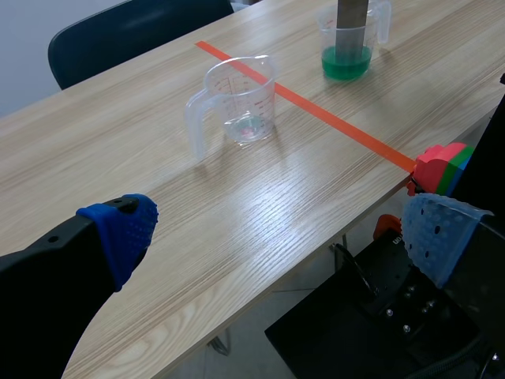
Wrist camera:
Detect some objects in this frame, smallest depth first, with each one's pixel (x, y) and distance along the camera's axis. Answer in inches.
clear plastic measuring cup: [244, 106]; 15.0 in
orange tape strip: [368, 141]; 15.8 in
measuring cup with green liquid: [346, 53]; 18.0 in
dark green chair: [107, 39]; 26.1 in

